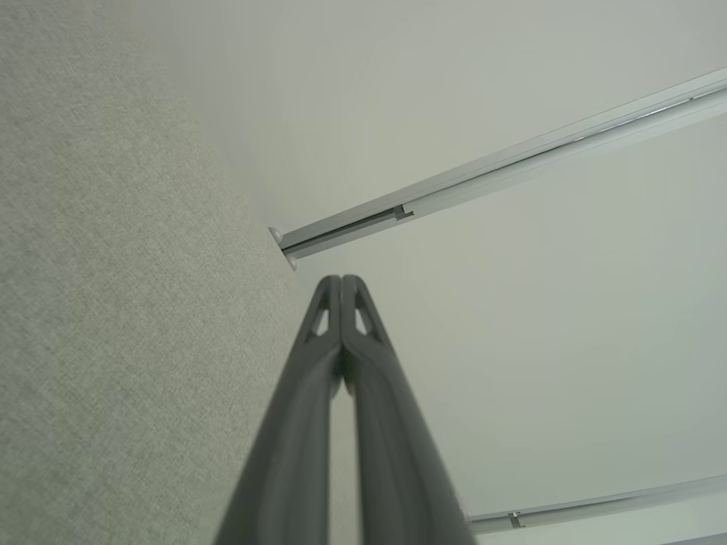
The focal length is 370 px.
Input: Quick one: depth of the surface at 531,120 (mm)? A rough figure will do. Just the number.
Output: 621
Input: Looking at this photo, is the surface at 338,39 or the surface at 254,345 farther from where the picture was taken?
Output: surface at 338,39
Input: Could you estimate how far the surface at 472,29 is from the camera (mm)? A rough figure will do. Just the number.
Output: 564
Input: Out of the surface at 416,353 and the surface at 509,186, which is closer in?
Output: surface at 509,186
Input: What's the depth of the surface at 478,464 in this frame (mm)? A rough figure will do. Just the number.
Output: 1034
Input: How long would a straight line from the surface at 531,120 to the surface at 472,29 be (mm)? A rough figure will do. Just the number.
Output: 175
